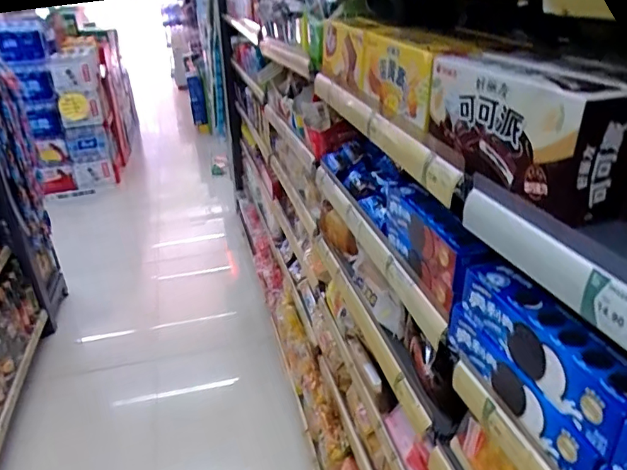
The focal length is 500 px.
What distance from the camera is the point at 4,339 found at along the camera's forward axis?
157.8cm

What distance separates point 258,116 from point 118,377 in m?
1.183

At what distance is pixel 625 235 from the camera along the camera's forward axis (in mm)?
448

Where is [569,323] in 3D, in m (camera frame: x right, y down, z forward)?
(0.226, 0.078, 0.456)

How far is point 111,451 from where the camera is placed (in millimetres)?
2057

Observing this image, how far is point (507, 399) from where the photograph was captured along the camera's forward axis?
50.4cm

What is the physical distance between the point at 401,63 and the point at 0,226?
157.0 centimetres

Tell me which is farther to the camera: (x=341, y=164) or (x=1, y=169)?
(x=1, y=169)

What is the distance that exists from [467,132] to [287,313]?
129.6 centimetres

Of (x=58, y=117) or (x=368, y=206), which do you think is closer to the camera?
(x=368, y=206)

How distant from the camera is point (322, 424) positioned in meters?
1.298

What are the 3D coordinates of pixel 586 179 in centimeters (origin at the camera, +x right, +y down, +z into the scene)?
(21.6, -4.4, 40.9)

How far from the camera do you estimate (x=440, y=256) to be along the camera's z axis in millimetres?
622

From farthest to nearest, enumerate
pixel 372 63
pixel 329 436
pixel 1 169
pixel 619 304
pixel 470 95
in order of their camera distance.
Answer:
pixel 1 169 → pixel 329 436 → pixel 372 63 → pixel 470 95 → pixel 619 304

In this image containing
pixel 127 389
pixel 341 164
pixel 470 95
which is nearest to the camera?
pixel 470 95

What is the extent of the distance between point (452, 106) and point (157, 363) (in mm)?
1725

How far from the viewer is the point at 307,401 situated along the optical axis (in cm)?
147.8

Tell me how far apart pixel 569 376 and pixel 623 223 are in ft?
0.450

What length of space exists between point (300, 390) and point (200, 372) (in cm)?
75.2

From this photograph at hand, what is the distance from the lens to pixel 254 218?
88.60 inches

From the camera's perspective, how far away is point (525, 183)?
460mm

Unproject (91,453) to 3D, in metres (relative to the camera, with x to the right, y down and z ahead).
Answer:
(-0.902, 0.888, 2.013)

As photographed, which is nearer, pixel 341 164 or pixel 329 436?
pixel 341 164
